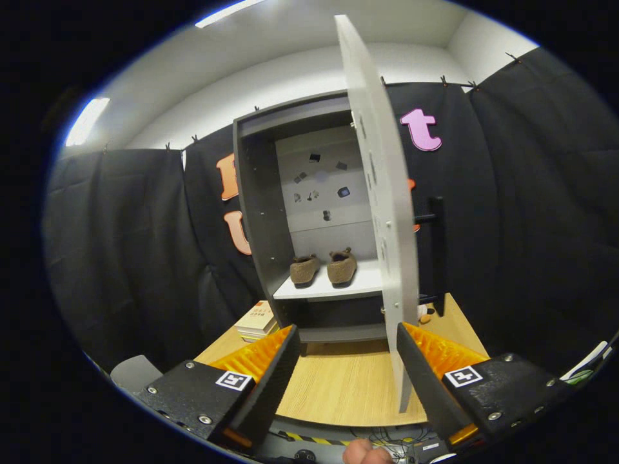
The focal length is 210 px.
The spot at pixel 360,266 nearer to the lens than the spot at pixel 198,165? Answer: Yes.
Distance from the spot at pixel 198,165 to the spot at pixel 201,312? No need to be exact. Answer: Around 1.08 m.
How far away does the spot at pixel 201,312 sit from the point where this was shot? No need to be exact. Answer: Around 1.16 m.
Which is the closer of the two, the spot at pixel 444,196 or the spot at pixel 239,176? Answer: The spot at pixel 239,176.
